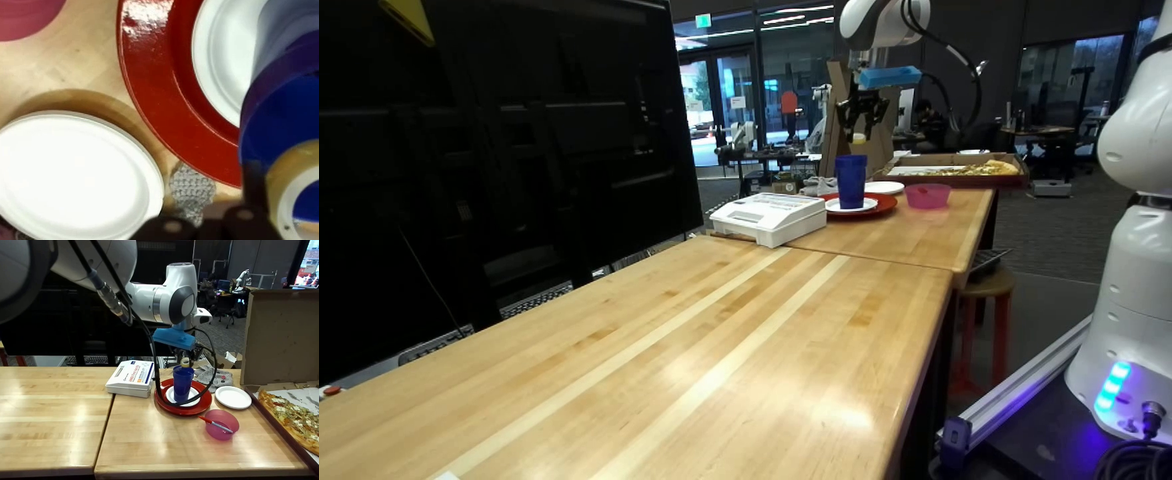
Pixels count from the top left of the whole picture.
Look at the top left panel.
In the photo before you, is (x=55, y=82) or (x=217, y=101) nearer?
(x=217, y=101)

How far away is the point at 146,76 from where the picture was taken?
341 millimetres

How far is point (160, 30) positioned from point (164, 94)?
0.160ft

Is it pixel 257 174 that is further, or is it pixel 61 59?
pixel 61 59

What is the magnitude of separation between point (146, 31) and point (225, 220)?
0.729 feet

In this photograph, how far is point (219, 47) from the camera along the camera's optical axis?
32.9 centimetres

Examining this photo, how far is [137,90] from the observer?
347 mm

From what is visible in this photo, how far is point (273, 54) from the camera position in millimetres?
222

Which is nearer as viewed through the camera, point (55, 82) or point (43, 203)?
point (55, 82)

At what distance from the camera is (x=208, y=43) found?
322 millimetres

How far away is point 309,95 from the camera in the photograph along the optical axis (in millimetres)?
244

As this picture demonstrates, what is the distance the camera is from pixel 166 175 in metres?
0.414

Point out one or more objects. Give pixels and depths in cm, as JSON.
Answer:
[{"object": "larger glossy red plate", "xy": [158, 71], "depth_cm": 34.0}]

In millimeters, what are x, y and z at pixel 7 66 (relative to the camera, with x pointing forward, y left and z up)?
(383, 113, 40)

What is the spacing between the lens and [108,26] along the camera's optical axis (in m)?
0.351

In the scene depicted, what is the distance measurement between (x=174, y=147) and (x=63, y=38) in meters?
0.114

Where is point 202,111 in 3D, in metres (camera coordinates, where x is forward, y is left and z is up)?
(0.356, -0.033, 0.007)

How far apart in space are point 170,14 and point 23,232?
269mm
